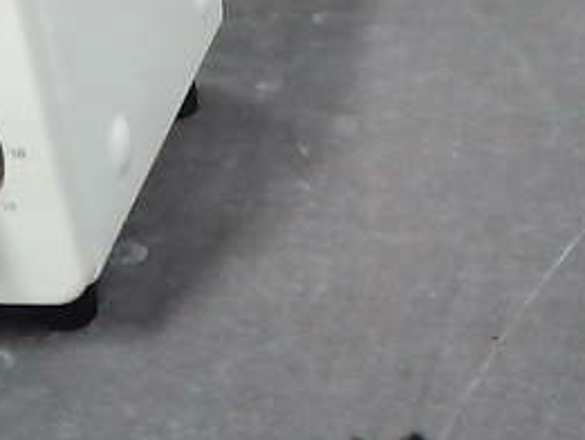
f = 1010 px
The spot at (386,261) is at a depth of 13.9in.
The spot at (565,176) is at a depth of 15.4in.
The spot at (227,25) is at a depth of 21.1in.
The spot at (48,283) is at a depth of 11.7in.
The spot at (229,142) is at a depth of 16.9in.
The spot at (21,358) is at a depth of 12.7in.
